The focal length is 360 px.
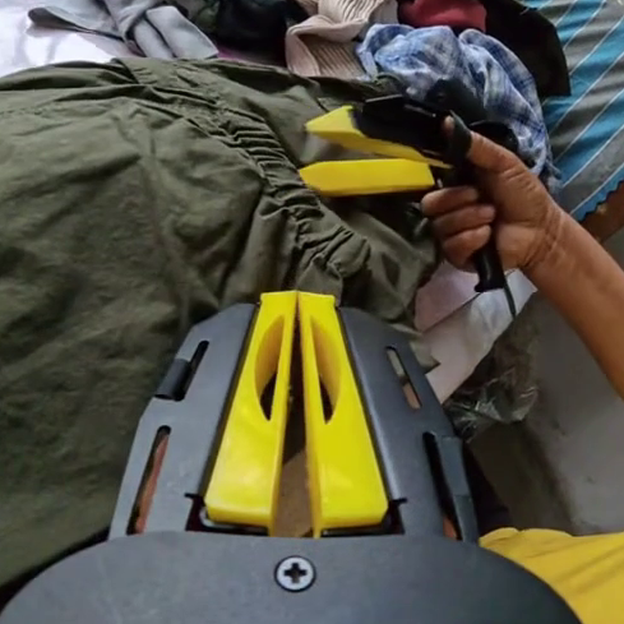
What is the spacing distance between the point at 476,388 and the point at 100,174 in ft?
4.731

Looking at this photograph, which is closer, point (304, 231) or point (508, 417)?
point (304, 231)

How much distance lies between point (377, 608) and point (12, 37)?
1.789 ft

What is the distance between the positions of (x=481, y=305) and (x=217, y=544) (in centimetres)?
43.4

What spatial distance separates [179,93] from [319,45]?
0.392m

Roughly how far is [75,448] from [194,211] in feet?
0.393

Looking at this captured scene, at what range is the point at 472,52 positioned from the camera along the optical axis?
1.702 feet

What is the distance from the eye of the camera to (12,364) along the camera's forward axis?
105 millimetres

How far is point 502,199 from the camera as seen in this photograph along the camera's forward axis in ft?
0.810

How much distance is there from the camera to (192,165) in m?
0.182

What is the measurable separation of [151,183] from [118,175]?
1.7 centimetres

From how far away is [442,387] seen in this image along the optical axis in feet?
1.026

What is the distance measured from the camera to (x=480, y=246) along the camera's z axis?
259 mm

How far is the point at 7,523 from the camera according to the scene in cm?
8.2

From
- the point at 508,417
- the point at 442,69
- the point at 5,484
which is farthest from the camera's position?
the point at 508,417

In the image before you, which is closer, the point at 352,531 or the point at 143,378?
the point at 352,531

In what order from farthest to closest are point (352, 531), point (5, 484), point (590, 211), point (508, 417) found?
point (508, 417)
point (590, 211)
point (5, 484)
point (352, 531)

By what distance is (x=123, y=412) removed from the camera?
12.3 cm

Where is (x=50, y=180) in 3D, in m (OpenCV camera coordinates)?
(-0.121, -0.061, 0.133)

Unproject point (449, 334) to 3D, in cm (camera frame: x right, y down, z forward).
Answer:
(13.8, 2.3, 34.7)

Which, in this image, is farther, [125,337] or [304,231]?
[304,231]

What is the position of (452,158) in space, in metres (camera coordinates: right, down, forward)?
(0.097, -0.103, 0.223)

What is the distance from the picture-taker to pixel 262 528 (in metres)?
0.061
